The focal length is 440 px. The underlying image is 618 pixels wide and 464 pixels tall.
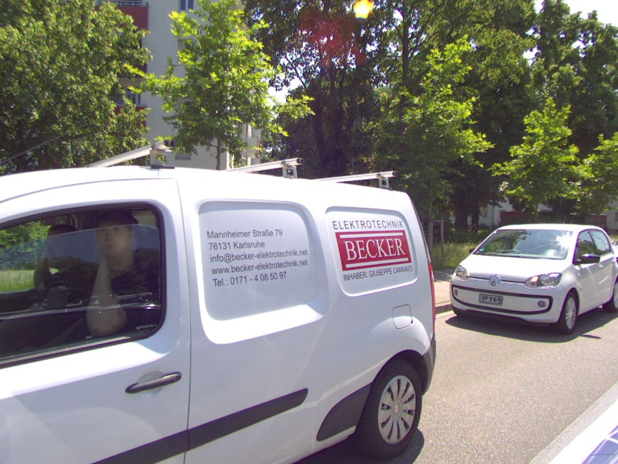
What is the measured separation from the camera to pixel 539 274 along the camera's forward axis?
637 centimetres

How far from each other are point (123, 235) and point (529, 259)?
6.27m

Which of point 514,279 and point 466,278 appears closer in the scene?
point 514,279

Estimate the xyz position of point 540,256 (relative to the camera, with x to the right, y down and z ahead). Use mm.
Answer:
(3298, 336, 6722)

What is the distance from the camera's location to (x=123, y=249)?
1.94m

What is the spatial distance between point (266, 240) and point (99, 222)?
0.83 m

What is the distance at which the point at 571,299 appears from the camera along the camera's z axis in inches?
248

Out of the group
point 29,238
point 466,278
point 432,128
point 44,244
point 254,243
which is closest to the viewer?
point 44,244

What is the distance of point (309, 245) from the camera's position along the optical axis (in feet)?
8.21

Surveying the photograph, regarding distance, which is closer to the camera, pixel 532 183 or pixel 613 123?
pixel 532 183

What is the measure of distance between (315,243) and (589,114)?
44.1m

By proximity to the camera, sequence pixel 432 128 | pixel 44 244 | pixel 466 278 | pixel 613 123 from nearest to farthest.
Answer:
pixel 44 244
pixel 466 278
pixel 432 128
pixel 613 123

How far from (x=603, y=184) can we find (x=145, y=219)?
28.2 metres

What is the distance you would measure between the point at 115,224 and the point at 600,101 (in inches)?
1521

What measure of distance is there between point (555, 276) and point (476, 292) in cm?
102

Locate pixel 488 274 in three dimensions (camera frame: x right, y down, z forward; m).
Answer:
(2.59, 0.59, 6.75)

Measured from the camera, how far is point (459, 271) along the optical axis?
717cm

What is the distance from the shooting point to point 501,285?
6550mm

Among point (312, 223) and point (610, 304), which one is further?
point (610, 304)

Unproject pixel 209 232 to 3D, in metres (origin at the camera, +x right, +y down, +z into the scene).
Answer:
(-0.47, 0.00, 2.03)

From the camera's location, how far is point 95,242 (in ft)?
5.57

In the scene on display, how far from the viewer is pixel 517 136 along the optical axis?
24814 mm

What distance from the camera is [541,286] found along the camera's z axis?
6.26 m
